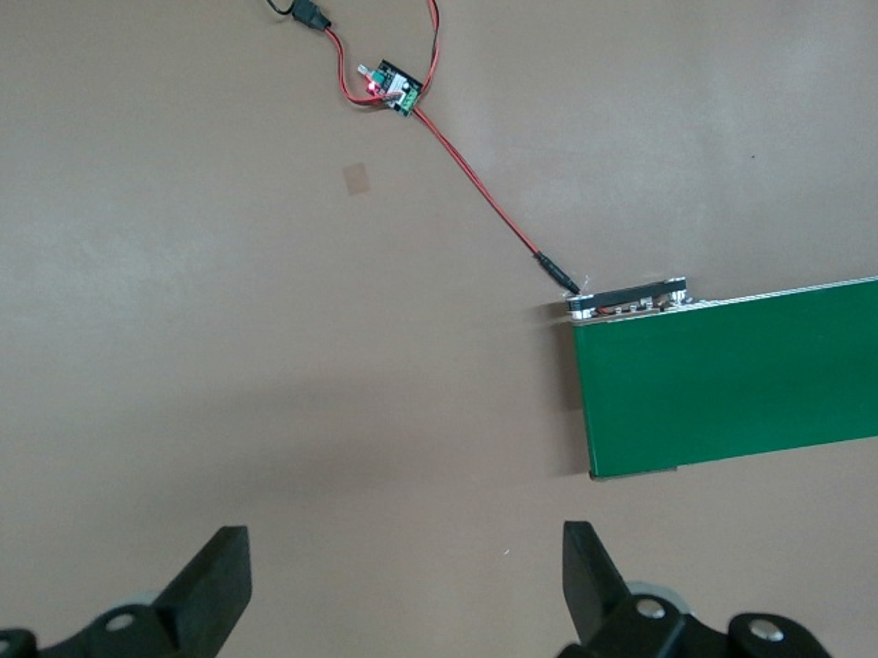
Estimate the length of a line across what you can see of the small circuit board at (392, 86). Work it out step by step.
Actual span: about 6.7 cm
Edge pixels: (359, 66), (416, 102)
Span in pixels = sqrt((416 - 359)^2 + (102 - 66)^2) = 67 px
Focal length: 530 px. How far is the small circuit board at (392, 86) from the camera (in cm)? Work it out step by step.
Distance from the camera = focal length * actual span / span in pixels = 530 * 6.7 / 67 = 53.0 cm
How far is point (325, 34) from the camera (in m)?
0.526
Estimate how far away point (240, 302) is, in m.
0.565
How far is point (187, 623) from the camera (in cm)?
11.4
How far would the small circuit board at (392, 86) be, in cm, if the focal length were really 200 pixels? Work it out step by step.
Distance from the camera = focal length * actual span / span in pixels = 200 * 6.7 / 67 = 20.0 cm
